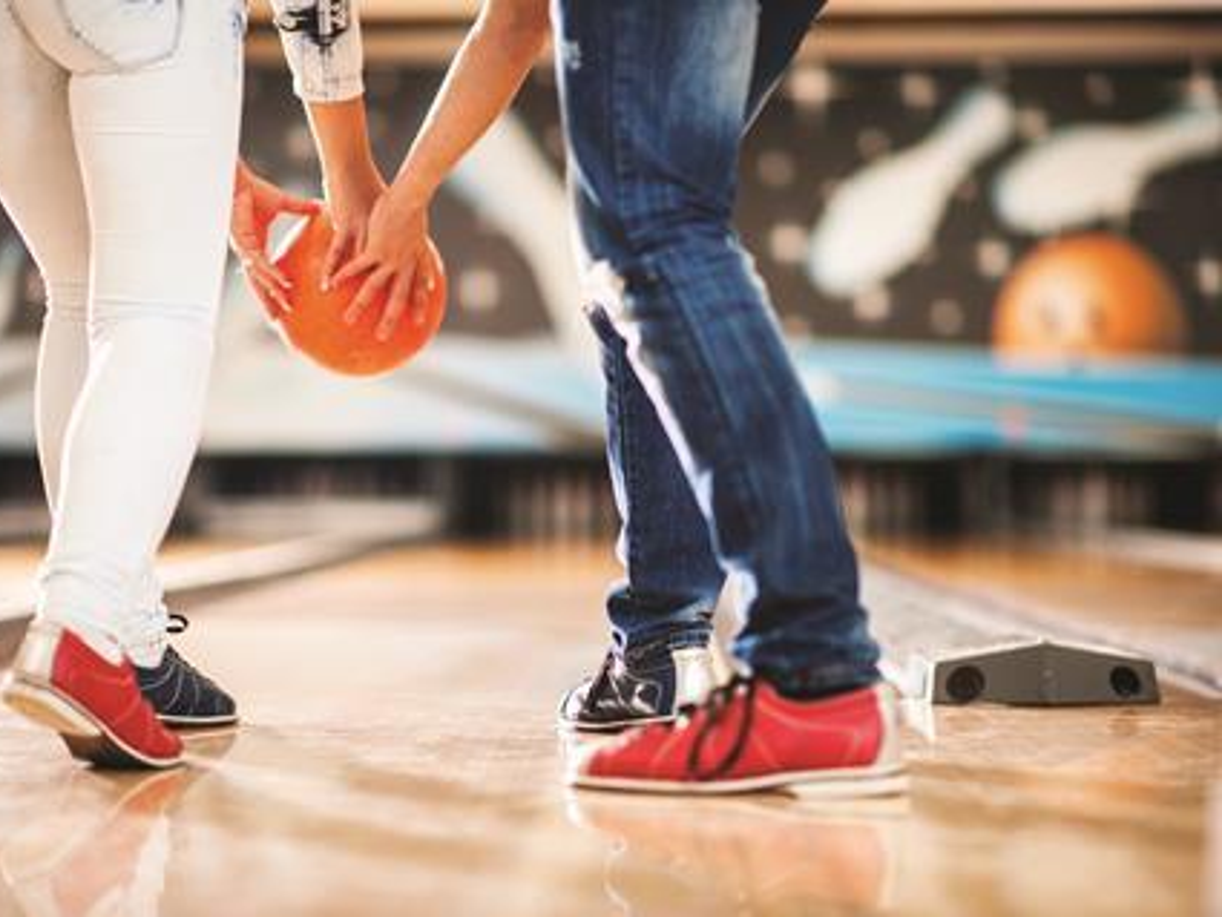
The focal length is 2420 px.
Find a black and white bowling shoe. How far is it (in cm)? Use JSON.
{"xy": [639, 691], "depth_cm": 243.3}
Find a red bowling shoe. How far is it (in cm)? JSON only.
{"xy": [757, 748], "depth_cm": 206.0}
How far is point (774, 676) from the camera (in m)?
2.062
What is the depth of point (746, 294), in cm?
205.2
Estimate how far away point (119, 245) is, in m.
2.204
